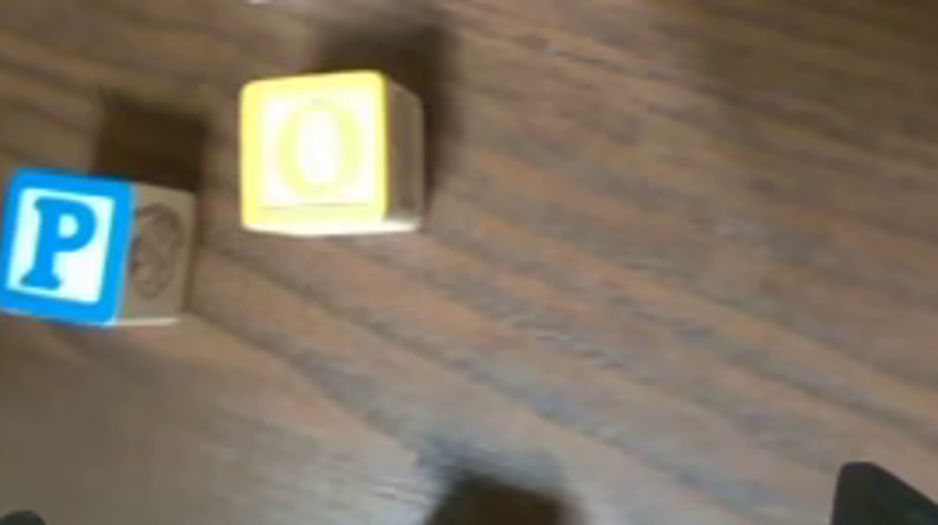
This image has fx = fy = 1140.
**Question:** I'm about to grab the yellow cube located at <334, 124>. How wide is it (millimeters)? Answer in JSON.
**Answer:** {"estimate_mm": 36}

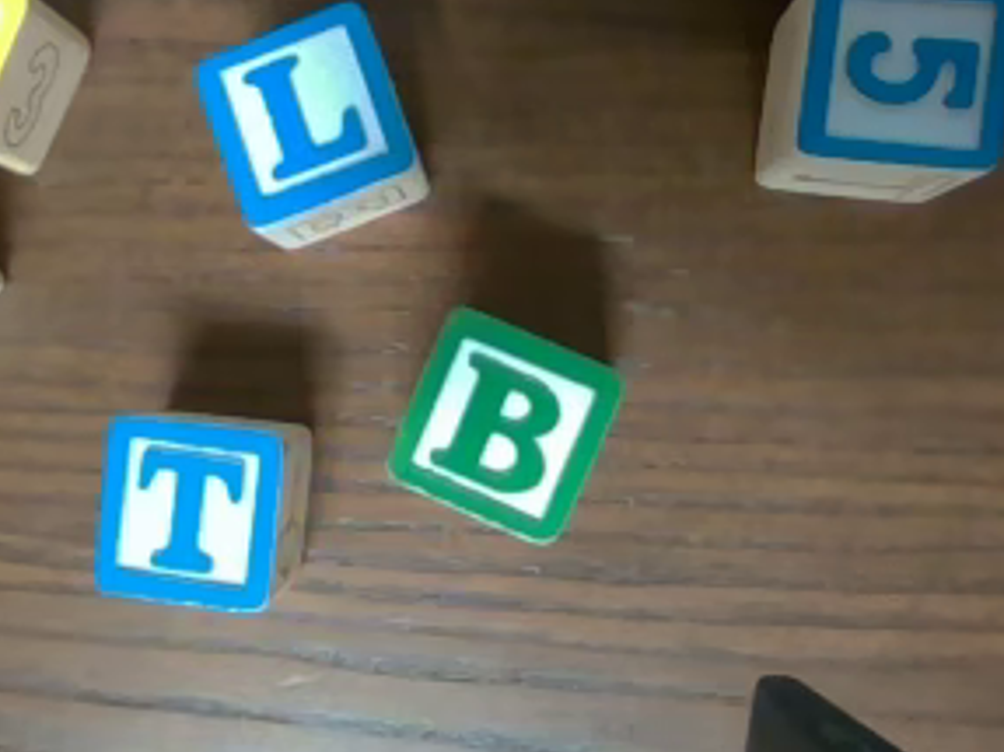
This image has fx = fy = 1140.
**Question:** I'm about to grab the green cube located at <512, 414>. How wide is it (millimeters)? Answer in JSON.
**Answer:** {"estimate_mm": 30}

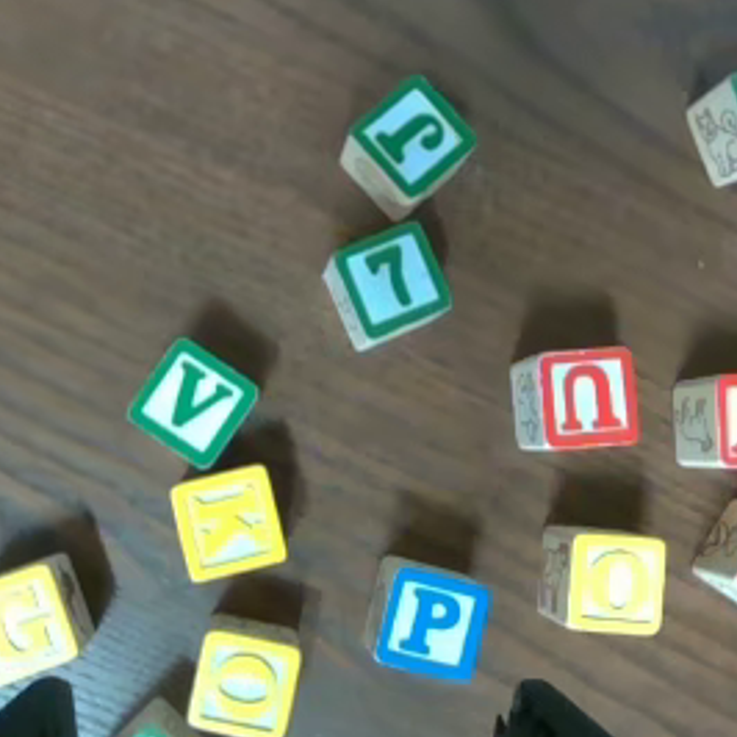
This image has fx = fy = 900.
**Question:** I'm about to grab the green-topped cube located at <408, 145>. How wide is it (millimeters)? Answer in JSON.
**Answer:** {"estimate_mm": 36}

